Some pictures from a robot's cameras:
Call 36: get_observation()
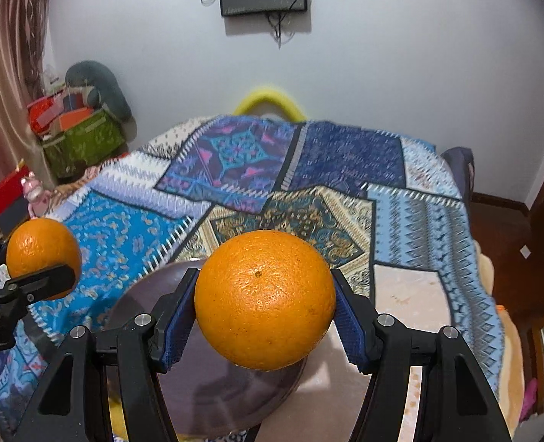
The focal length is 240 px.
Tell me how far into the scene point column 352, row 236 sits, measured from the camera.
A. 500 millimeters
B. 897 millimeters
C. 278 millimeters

C.

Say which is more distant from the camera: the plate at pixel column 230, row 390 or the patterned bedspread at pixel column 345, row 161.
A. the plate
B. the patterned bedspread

B.

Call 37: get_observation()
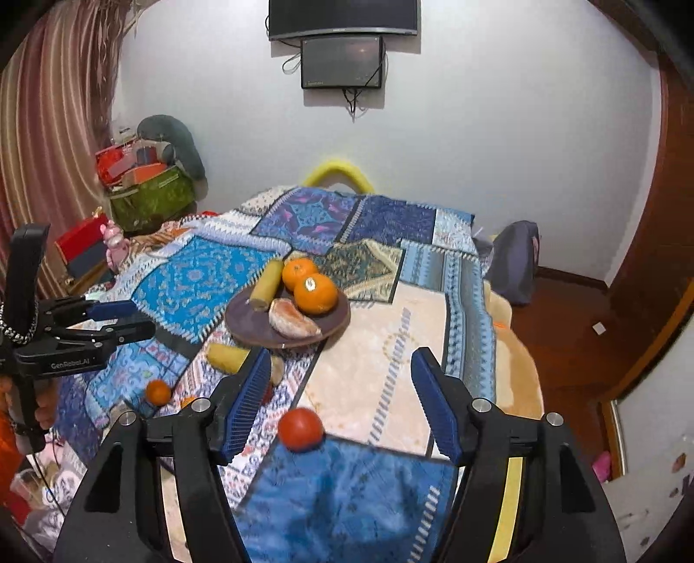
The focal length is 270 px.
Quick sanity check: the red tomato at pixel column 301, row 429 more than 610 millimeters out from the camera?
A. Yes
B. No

B.

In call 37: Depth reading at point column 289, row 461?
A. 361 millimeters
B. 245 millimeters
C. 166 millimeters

B.

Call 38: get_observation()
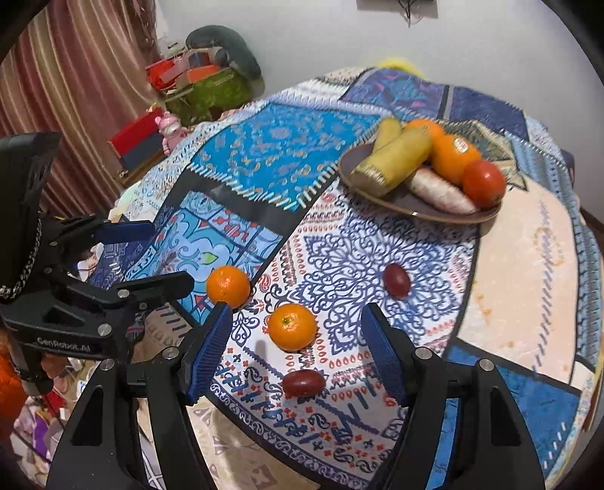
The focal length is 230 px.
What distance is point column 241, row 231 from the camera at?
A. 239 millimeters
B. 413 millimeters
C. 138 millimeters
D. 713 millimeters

A.

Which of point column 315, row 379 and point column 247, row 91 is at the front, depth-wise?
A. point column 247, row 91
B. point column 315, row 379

B.

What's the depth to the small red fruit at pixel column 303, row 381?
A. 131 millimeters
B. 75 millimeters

A.

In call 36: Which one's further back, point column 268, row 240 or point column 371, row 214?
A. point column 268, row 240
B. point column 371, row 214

B.

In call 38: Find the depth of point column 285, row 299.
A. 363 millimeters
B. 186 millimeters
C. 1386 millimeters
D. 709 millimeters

B.

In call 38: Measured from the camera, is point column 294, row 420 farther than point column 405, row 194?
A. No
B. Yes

A.

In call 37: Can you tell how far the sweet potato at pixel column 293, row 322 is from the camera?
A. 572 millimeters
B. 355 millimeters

B.

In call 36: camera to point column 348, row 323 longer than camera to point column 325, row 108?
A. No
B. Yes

A.

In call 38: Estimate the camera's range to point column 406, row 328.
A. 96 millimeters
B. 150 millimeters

B.

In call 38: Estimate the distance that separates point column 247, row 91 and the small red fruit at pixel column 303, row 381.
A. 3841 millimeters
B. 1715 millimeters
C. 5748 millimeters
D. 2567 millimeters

B.

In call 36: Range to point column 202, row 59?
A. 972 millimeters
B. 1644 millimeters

A.

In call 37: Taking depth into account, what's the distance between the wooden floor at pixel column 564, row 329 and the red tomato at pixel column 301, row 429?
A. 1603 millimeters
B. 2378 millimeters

A.

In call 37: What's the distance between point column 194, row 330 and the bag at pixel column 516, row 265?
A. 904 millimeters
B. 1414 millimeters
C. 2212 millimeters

B.

